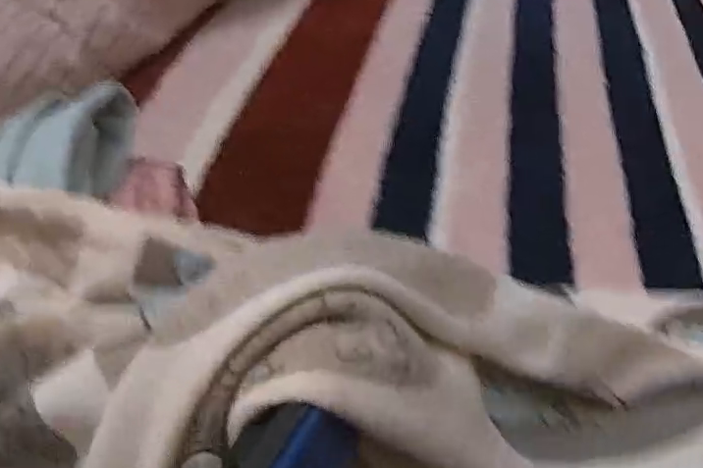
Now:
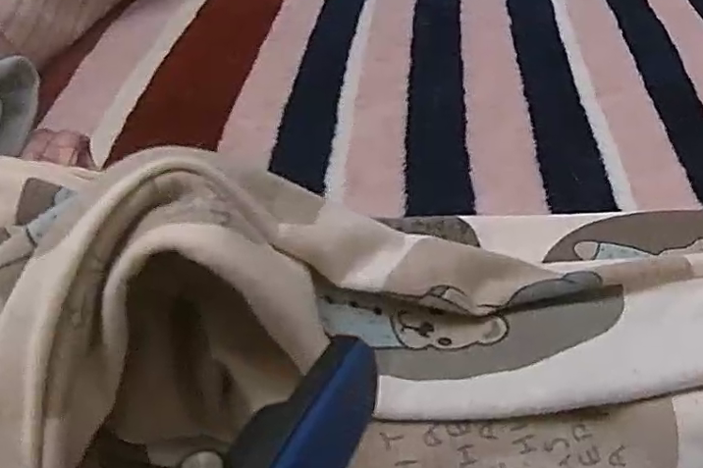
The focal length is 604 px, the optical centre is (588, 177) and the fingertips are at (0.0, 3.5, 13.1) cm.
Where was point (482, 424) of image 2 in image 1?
out of view
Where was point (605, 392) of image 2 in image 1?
out of view
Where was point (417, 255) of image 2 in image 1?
[575, 343]
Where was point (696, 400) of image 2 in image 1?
out of view
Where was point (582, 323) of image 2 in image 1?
[687, 415]
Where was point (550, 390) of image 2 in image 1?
out of view
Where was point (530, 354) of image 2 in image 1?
[642, 446]
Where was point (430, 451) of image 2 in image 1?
out of view
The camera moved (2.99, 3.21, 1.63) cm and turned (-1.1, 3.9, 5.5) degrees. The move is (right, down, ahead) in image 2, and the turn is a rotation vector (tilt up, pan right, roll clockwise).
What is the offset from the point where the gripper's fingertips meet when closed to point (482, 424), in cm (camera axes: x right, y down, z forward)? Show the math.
Same point in image 1: out of view, so can't triangulate
Depth by eye ≈ 16.3 cm
Right of the camera ≈ -3.1 cm
Down from the camera ≈ 7.2 cm
From the fingertips = (right, down, depth) - fingertips = (-3.1, 7.2, 16.3) - (0.0, 3.5, 13.1) = (-3.1, 3.7, 3.2) cm
Between the fingers? no
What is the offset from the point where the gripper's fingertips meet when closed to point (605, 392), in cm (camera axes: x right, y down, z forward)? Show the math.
Same point in image 1: out of view, so can't triangulate
Depth by eye ≈ 16.9 cm
Right of the camera ≈ 0.5 cm
Down from the camera ≈ 6.3 cm
From the fingertips = (right, down, depth) - fingertips = (0.5, 6.3, 16.9) - (0.0, 3.5, 13.1) = (0.5, 2.8, 3.8) cm
Between the fingers? no
